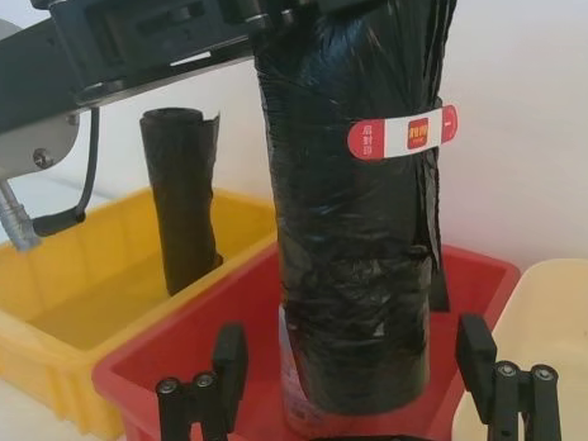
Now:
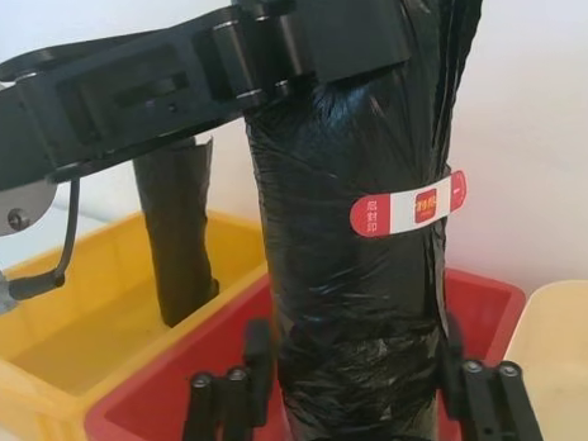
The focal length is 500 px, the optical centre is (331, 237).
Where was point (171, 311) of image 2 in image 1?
[175, 280]
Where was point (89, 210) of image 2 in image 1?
[99, 191]
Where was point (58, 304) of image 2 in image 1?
[69, 271]
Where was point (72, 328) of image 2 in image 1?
[81, 297]
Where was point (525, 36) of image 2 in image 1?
[525, 17]
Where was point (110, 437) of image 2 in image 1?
[117, 389]
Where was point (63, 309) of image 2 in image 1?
[72, 279]
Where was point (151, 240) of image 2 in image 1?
[158, 212]
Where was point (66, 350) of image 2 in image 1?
[74, 317]
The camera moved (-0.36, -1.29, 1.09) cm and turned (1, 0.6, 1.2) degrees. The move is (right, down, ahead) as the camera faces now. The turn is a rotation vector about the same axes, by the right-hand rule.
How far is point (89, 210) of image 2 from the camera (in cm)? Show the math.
In image 1: (99, 191)
Lens distortion: small
With the camera's turn undone = (99, 191) rotated by (-1, -0.6, -1.2) degrees = (92, 205)
Parallax in y = 205 − 210 = -5 px, too small to triangulate
Depth ≈ 62.4 cm
